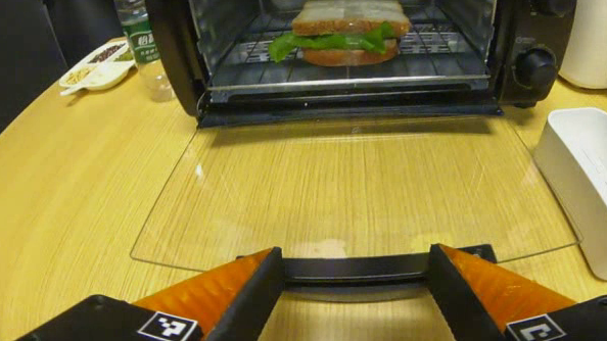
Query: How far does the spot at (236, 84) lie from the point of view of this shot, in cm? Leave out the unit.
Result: 26.7
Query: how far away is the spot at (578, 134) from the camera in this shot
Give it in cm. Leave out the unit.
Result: 19.0
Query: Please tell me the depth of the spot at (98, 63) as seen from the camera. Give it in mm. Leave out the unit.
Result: 427
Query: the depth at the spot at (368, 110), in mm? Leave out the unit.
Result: 253
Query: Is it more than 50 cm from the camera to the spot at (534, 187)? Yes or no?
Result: no
